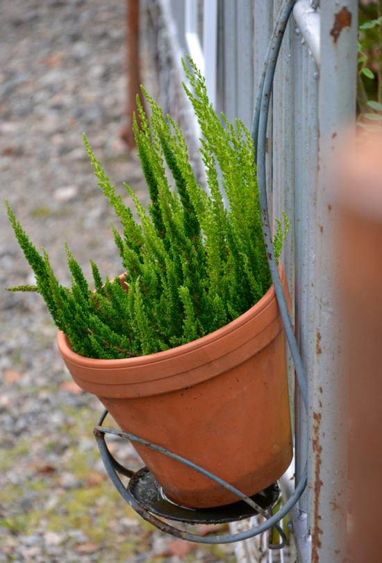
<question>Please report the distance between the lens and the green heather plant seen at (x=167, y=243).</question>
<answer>96.5cm</answer>
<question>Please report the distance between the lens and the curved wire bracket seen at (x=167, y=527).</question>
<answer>93.1cm</answer>
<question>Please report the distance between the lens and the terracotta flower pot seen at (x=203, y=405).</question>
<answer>90.2cm</answer>
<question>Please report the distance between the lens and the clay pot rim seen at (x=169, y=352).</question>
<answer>88.3cm</answer>
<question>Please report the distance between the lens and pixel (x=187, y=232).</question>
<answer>95.4cm</answer>
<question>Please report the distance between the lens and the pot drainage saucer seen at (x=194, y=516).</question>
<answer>95.7cm</answer>
